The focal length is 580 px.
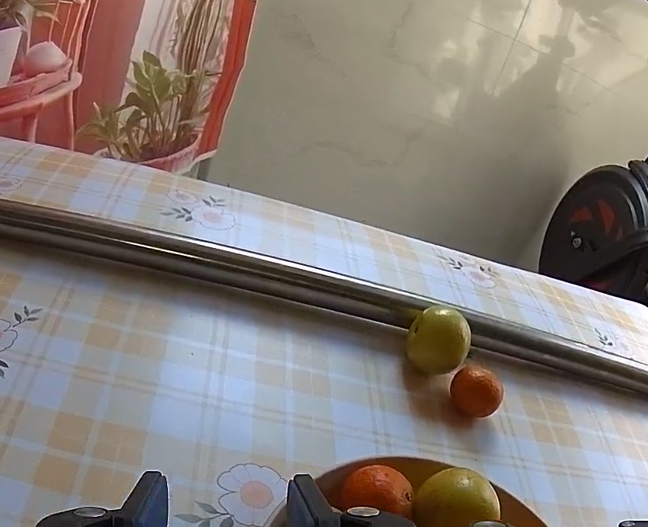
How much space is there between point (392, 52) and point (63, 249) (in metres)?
1.216

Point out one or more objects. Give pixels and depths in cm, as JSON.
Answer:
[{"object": "mandarin", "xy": [477, 391], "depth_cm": 37.3}, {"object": "lime", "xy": [438, 338], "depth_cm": 38.9}, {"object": "long metal pole", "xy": [158, 248], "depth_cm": 38.7}]

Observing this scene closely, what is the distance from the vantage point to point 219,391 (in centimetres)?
32.6

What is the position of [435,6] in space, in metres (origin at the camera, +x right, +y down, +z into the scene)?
(0.300, -0.652, 1.359)

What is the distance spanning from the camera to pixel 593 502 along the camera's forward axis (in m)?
0.355

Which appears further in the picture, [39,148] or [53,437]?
[39,148]

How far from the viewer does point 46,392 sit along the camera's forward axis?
0.277 metres

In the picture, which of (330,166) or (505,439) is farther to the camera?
(330,166)

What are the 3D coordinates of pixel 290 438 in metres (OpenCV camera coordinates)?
(-0.017, 0.097, 0.314)

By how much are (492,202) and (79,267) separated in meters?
1.465

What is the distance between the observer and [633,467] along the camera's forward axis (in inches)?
15.90

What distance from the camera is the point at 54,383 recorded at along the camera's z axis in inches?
11.19

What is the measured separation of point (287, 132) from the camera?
4.850 feet

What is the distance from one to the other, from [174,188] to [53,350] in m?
0.241

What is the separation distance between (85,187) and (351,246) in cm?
24.0

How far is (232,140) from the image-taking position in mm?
1461

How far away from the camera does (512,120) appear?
5.063ft

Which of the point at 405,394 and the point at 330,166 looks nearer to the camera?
the point at 405,394
